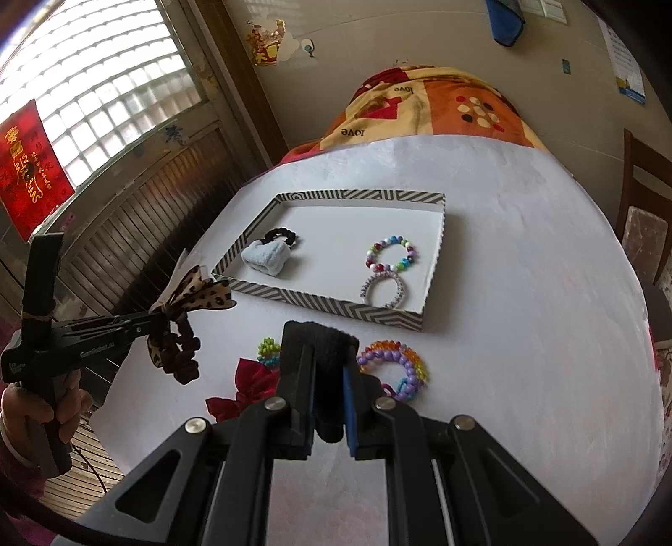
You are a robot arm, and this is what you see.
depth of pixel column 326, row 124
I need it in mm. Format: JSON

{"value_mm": 771}

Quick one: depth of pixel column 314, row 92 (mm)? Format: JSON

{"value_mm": 680}

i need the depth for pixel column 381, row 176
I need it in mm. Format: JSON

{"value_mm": 443}

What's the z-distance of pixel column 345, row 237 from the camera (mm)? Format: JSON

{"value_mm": 402}

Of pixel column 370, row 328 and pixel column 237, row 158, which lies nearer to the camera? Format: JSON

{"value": "pixel column 370, row 328"}

